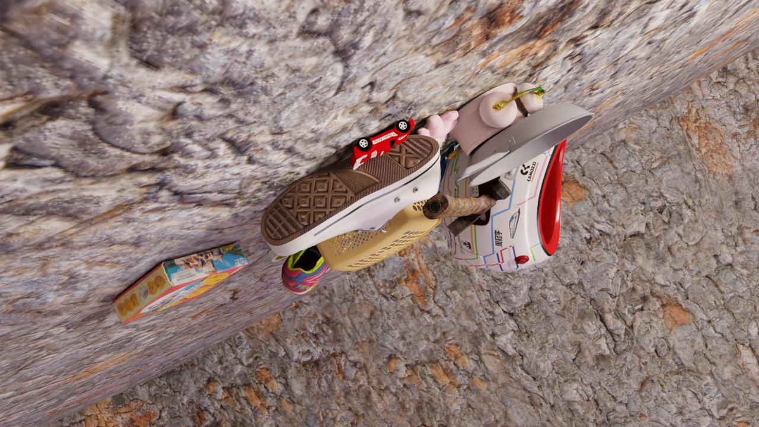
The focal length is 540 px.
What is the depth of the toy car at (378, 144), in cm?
66.8
